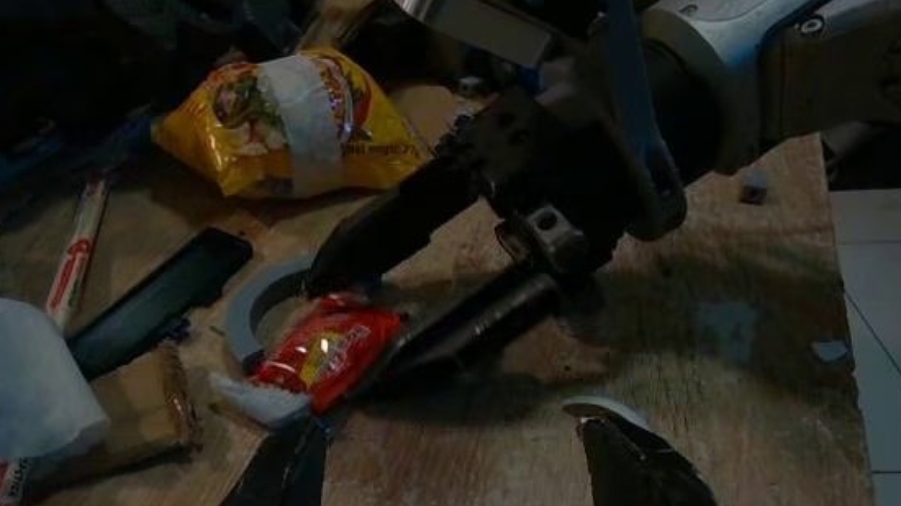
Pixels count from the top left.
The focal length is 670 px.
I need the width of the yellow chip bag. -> 2.5 inches
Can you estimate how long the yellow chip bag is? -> 4.4 inches
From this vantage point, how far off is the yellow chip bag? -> 11.3 inches
